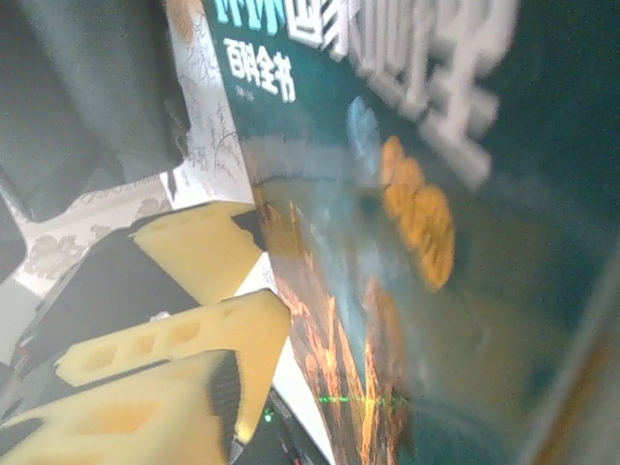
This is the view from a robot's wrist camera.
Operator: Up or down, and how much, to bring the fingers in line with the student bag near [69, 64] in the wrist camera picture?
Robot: Up by 4.7 cm
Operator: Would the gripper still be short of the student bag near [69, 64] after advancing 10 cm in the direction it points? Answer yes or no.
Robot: Yes
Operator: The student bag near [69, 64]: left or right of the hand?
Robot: Left
